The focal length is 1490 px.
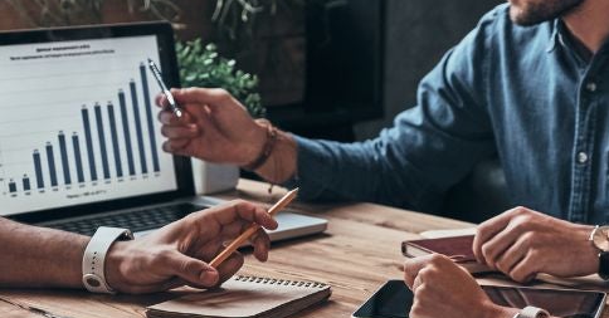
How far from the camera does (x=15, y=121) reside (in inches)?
96.7

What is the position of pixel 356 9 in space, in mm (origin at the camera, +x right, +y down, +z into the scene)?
(126, -364, 3629)

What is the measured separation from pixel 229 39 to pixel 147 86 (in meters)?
0.81

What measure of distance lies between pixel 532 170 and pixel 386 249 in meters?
0.47

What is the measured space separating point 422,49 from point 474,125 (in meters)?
0.98

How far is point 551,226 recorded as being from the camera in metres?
2.10

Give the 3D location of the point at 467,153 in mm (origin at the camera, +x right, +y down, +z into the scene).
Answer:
(308, -9, 2825)

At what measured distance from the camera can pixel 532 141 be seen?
2660mm

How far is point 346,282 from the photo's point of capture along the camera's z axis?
2107 mm

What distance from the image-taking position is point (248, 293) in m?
2.00

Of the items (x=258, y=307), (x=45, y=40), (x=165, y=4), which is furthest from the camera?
(x=165, y=4)

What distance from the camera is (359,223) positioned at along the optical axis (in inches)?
98.1

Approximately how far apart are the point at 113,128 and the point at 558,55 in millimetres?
783

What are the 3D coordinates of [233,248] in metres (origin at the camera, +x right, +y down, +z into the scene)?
(-0.09, 0.12, 2.04)

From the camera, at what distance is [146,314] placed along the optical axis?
1.93 meters

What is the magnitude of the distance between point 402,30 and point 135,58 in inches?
48.2

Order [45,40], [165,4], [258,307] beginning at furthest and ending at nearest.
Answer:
[165,4] → [45,40] → [258,307]

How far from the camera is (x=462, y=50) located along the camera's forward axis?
9.14ft

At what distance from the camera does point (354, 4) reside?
3.63 m

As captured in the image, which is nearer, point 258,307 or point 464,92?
point 258,307

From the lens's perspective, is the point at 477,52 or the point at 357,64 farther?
the point at 357,64

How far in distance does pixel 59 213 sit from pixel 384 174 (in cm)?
63

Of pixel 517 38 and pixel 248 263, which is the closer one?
pixel 248 263
